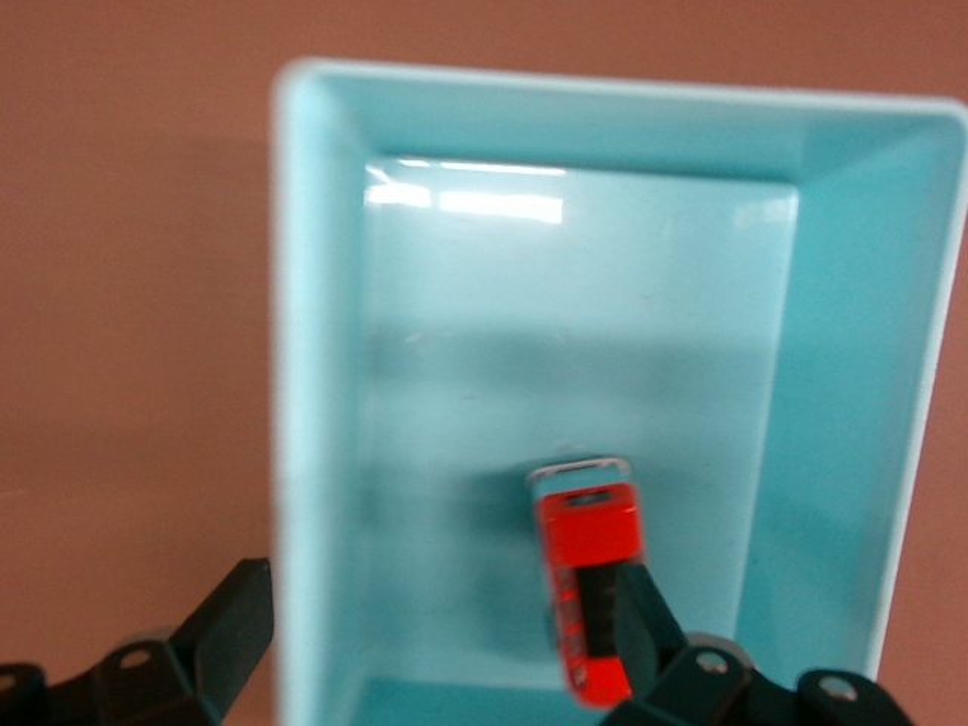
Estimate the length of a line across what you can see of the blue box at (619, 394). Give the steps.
Actual size: about 25.2 cm
Edge pixels: (276, 394), (929, 394)
Size in the image = 929 - 276 = 653 px
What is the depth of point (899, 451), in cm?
23.1
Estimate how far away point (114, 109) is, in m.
0.291
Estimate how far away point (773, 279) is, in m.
0.308
